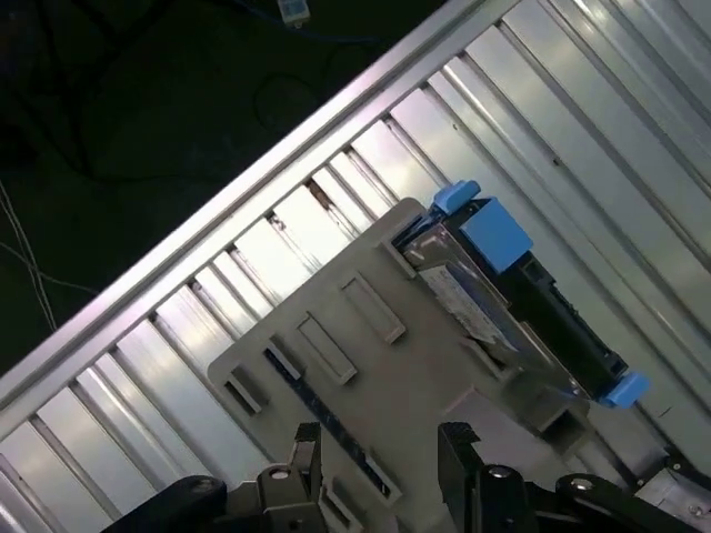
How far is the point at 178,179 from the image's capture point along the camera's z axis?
1.165m

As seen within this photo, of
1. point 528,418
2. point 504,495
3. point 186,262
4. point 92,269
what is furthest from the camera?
point 92,269

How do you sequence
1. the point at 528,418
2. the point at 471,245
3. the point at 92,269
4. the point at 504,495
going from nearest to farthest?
the point at 504,495, the point at 471,245, the point at 528,418, the point at 92,269

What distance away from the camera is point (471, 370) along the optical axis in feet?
1.068

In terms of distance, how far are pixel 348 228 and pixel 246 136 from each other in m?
0.934

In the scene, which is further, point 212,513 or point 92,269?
point 92,269

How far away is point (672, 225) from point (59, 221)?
131.7 centimetres

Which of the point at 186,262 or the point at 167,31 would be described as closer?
the point at 186,262

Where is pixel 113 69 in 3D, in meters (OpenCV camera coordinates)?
(-0.635, -0.537, 1.159)

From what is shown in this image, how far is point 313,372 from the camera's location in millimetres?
325

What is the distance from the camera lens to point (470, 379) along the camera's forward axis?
0.326m

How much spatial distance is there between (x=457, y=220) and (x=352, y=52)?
114.4 cm

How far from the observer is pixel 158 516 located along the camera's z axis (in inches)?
3.72

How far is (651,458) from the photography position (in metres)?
0.333

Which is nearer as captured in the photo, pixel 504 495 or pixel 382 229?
pixel 504 495

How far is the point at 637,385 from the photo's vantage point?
17.5 centimetres

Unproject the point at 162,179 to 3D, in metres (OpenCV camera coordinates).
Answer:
(-0.504, -0.244, 1.164)

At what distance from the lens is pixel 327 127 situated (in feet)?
1.125

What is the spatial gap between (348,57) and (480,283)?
114.2cm

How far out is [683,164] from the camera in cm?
34.4

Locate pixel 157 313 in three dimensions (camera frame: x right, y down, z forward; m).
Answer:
(-0.149, 0.032, 0.334)

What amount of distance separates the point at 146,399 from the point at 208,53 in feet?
3.600

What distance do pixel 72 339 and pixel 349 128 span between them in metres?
0.266
